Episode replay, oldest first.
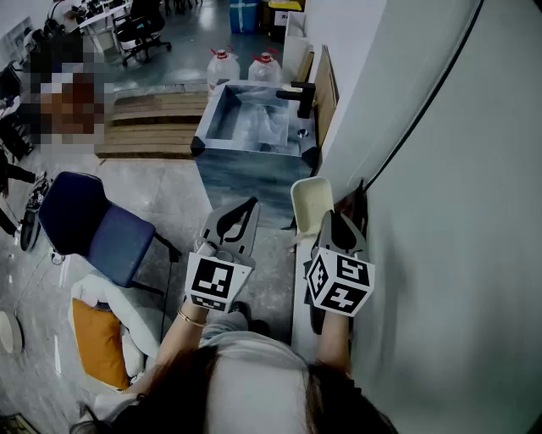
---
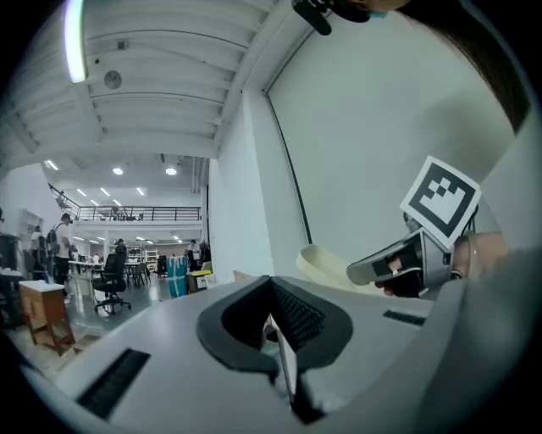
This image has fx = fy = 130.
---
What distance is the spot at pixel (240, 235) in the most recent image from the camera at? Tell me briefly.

About 93.3 cm from the camera.

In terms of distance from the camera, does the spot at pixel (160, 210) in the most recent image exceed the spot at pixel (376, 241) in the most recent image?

Yes

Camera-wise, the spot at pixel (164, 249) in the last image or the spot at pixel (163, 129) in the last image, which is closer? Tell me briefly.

It's the spot at pixel (163, 129) in the last image.

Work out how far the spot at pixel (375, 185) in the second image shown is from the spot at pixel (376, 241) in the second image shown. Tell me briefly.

It comes to 20.3 cm.

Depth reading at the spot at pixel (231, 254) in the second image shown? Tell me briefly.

Its depth is about 115.2 cm.

